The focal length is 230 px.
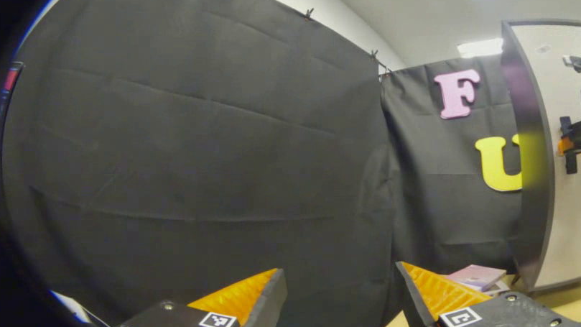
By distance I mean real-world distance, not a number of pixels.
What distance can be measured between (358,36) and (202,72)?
6.641 ft

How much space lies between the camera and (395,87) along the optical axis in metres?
1.315

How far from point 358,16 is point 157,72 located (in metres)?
2.533

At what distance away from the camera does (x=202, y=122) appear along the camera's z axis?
2.133 ft

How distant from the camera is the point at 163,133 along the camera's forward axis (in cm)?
57.5

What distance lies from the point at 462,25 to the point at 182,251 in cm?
342.7

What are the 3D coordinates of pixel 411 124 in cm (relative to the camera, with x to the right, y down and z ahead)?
(68.8, -24.9, 116.5)

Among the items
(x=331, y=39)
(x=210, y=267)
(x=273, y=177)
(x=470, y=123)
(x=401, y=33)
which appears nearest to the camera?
(x=210, y=267)

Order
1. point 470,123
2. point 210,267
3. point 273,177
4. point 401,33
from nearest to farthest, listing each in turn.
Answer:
point 210,267, point 273,177, point 470,123, point 401,33

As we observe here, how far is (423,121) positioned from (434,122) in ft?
0.217

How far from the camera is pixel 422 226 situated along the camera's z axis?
96.9cm

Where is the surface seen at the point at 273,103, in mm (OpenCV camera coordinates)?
(-69, -248, 821)

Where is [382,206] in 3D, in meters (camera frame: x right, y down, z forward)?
(0.463, 0.260, 1.091)

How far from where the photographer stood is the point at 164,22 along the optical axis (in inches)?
21.50

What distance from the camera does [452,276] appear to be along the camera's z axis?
0.551m

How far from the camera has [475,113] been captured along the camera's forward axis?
0.906m

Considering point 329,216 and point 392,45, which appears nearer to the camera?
point 329,216

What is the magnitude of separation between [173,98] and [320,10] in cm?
177.3

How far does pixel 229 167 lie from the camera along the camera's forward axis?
69.1 cm

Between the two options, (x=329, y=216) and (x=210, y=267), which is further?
(x=329, y=216)

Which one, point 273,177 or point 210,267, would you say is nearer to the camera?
point 210,267

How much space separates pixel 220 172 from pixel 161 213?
229 millimetres

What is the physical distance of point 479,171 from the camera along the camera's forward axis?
82.9 cm
